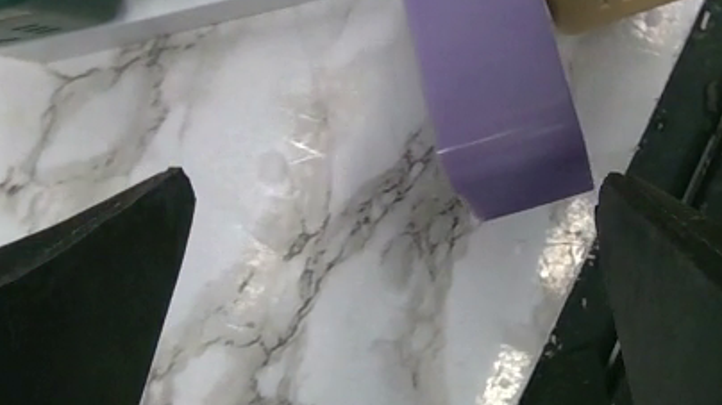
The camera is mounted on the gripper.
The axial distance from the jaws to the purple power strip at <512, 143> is 1.1 centimetres.
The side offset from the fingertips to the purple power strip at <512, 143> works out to 2.5 centimetres right.
